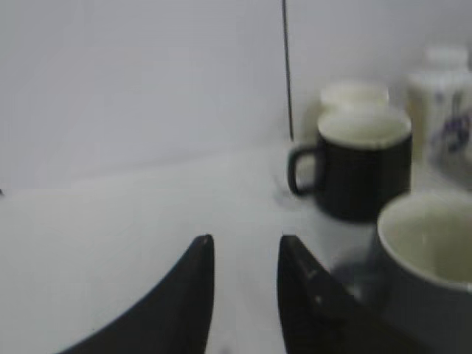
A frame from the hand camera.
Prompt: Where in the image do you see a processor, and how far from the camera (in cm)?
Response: I can't find the processor in this picture.

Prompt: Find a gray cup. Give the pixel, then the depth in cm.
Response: x=428, y=258, 25cm

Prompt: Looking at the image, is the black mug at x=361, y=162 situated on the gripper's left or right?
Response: right

